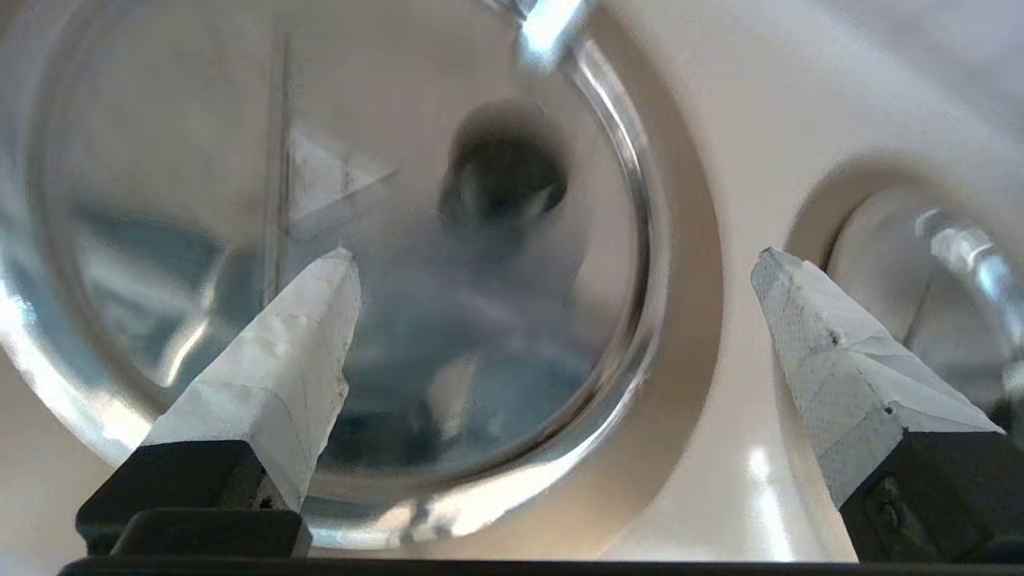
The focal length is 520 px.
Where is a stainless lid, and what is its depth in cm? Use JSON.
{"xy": [258, 133], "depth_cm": 19.3}
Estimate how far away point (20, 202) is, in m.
0.155
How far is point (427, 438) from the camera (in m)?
0.191
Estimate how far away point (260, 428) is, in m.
0.077
